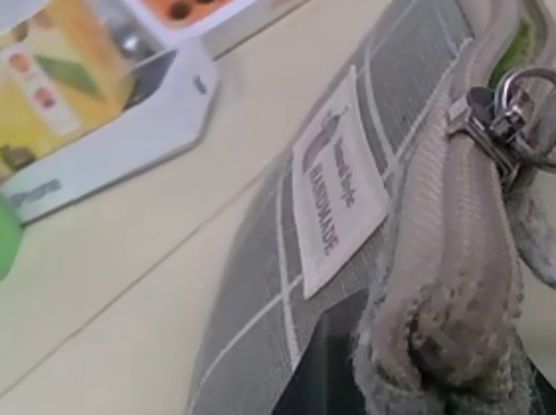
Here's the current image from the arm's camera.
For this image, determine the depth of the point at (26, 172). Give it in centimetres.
40.7 cm
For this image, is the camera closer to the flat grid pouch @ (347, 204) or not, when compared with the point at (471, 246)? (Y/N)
N
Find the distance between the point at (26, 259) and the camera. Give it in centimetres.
38.2 cm
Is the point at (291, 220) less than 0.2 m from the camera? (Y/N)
Y
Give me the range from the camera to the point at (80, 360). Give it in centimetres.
26.8 cm
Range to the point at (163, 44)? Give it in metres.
0.495 m
